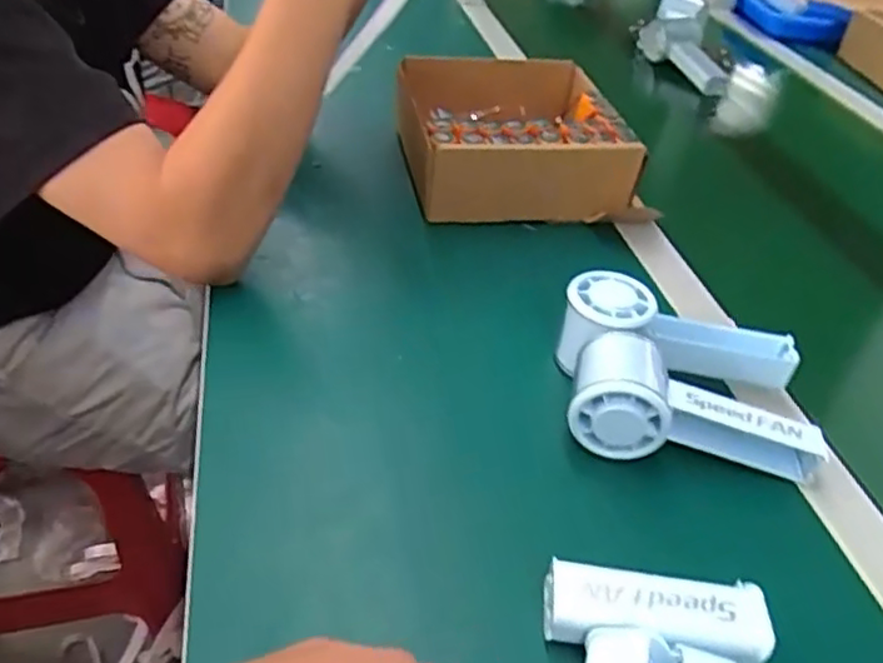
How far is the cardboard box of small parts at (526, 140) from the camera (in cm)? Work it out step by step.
Opposite edges: (400, 145), (644, 145)
True span ~ 23.1 cm
Apparent span = 644 - 400 = 244 px
Focal length ~ 750 px
Depth = focal length * true span / apparent span = 750 * 23.1 / 244 = 71.0 cm
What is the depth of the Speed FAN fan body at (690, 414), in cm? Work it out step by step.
Opposite edges: (578, 361), (809, 480)
True span ~ 15.6 cm
Apparent span = sqrt((809 - 578)**2 + (480 - 361)**2) = 260 px
Depth = focal length * true span / apparent span = 750 * 15.6 / 260 = 45.0 cm
